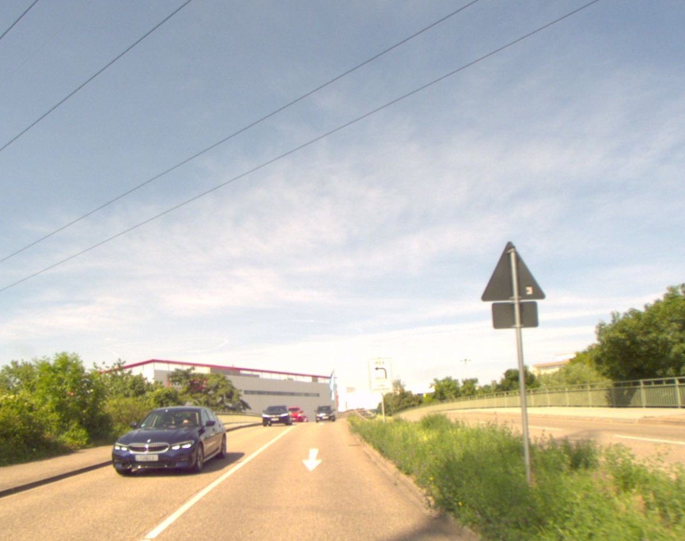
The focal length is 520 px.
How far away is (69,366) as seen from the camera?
17.6 meters

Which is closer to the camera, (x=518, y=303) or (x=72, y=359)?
(x=518, y=303)

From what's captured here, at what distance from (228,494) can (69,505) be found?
2.63m

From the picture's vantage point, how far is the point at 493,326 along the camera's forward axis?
6.60 m

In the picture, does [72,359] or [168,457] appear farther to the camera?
[72,359]

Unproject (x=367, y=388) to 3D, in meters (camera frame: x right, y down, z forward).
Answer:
(0.91, 4.71, 20.65)

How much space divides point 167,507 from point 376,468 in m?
5.04

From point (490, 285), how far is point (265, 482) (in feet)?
19.1

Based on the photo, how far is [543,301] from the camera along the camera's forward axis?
6.80m

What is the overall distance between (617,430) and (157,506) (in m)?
13.2

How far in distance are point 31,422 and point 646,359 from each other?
2385 cm

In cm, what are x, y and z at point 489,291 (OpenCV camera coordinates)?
(174, 32, 676)

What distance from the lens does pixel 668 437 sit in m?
12.3

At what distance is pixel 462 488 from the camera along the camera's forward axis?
225 inches

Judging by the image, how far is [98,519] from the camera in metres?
6.55

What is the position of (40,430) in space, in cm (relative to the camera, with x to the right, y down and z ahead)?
(-885, 451, 1380)

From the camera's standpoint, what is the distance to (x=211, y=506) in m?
7.37

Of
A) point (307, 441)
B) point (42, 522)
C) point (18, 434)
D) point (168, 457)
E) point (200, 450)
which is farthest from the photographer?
point (307, 441)

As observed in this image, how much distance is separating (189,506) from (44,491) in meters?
3.76

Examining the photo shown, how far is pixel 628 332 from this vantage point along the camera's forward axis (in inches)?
897

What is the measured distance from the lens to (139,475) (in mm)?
10797

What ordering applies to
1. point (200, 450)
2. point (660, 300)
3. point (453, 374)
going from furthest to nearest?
point (453, 374) → point (660, 300) → point (200, 450)

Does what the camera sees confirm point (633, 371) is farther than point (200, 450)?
Yes
